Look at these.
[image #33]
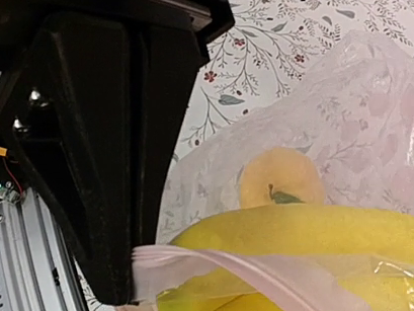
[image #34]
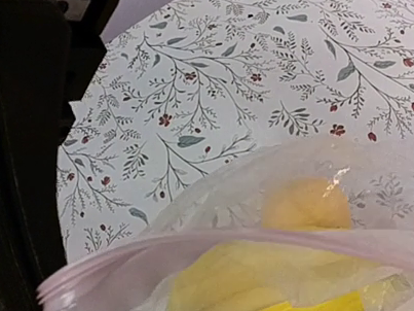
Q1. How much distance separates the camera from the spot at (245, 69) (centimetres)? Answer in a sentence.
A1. The picture puts the spot at (245, 69) at a depth of 44.8 centimeters.

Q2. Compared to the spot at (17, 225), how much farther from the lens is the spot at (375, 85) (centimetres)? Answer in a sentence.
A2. In this image, the spot at (375, 85) is behind the spot at (17, 225) by roughly 32.5 centimeters.

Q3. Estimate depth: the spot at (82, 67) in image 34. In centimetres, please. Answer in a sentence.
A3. The distance between the camera and the spot at (82, 67) in image 34 comes out to 11.4 centimeters.

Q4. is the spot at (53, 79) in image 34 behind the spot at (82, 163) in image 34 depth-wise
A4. no

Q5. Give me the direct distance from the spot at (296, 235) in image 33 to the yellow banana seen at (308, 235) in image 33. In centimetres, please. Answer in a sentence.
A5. The yellow banana seen at (308, 235) in image 33 lies at a distance from the spot at (296, 235) in image 33 of about 0.5 centimeters.

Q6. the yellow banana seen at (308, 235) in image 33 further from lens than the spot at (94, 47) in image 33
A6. yes

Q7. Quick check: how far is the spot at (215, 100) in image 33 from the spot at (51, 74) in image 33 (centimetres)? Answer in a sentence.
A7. Between the spot at (215, 100) in image 33 and the spot at (51, 74) in image 33, the distance is 37.0 centimeters.

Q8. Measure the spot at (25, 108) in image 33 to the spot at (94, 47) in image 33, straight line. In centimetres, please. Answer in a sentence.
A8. The spot at (25, 108) in image 33 and the spot at (94, 47) in image 33 are 3.5 centimeters apart.

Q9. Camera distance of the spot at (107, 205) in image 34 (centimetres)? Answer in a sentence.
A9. From the lens, the spot at (107, 205) in image 34 is about 39.0 centimeters away.

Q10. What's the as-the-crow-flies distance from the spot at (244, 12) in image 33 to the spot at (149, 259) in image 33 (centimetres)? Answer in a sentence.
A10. The 3D distance between the spot at (244, 12) in image 33 and the spot at (149, 259) in image 33 comes to 50.0 centimeters.

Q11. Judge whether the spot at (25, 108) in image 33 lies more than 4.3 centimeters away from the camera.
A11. yes

